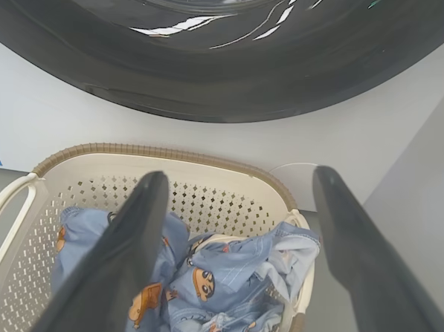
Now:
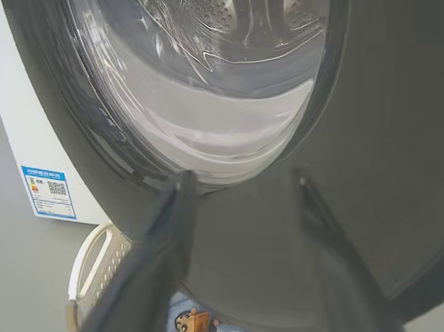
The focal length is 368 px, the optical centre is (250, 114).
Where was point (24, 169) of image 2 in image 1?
out of view
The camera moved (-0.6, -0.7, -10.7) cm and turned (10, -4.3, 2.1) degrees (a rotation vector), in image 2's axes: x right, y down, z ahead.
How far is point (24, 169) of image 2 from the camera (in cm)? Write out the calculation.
Same point in image 1: out of view, so can't triangulate
Estimated depth ≈ 53.0 cm
